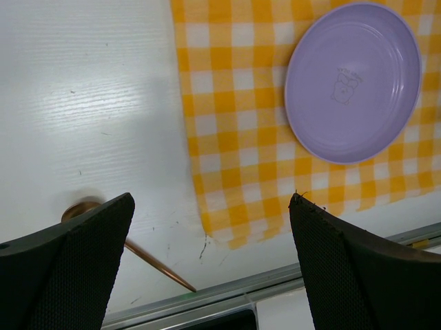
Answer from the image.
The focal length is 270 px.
Centering the tool tip on the plate at [353, 81] calls for a sideways translation of 18cm to the right.
Counting only the direction the gripper points, the plate at [353, 81] is ahead of the jaw tips by 24cm.
